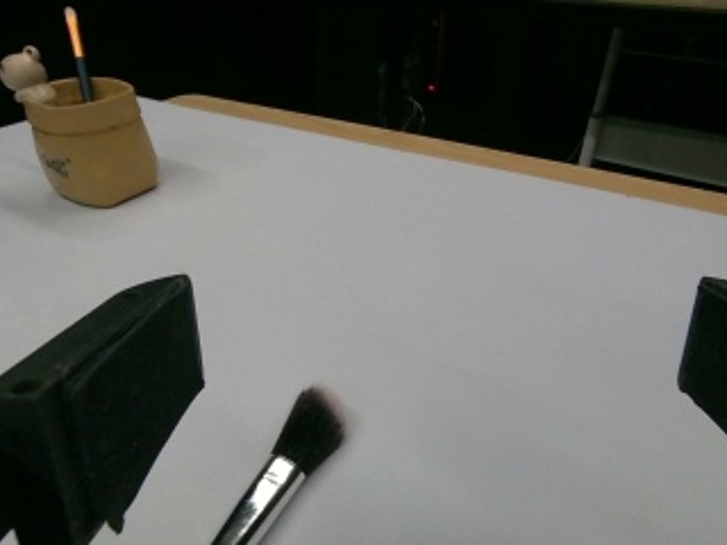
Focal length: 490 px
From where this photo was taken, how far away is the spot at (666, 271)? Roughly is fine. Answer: about 29 centimeters
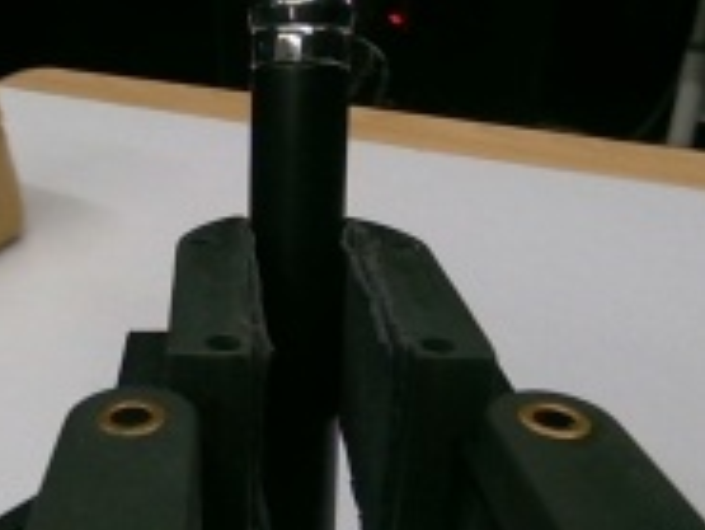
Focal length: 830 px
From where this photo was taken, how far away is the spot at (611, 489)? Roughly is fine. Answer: about 6 centimeters
